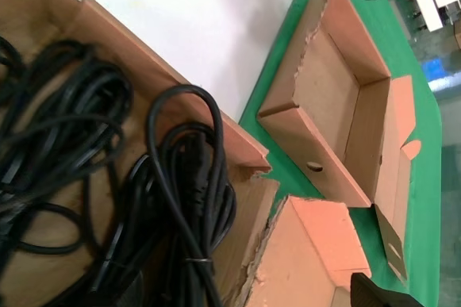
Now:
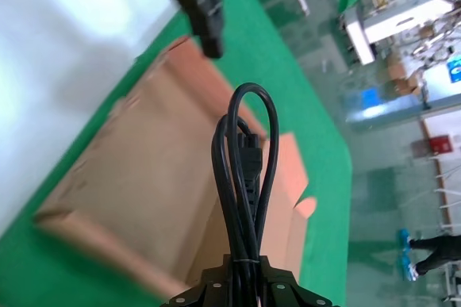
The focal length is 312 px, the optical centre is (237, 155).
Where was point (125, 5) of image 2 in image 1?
out of view
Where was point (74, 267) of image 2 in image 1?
[278, 158]
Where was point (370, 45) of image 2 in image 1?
[439, 10]
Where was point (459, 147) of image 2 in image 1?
out of view
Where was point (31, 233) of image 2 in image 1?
[255, 127]
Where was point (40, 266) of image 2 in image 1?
hidden
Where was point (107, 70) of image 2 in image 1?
[274, 13]
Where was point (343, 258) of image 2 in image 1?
[438, 203]
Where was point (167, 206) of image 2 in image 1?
[322, 126]
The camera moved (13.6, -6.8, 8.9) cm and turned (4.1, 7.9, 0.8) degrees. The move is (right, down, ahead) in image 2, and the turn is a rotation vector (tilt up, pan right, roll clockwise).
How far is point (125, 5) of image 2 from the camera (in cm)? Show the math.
In image 1: out of view, so can't triangulate
Depth by eye ≈ 40.0 cm
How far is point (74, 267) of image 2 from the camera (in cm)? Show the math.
In image 1: (278, 158)
Lens distortion: small
With the camera's turn undone = (278, 158) rotated by (-4.1, -7.9, -0.8) degrees = (235, 180)
Disparity in x = 235 − 74 = 161 px
Pixels from centre = 235 − 237 = -2 px
Depth = (focal length × move right − pixels from centre × move ahead) / disparity = (312 × 13.6 − (-2) × 8.9) / 161 = (4243.2 − (-17.8)) / 161 = 4261 / 161 = 26.5 cm
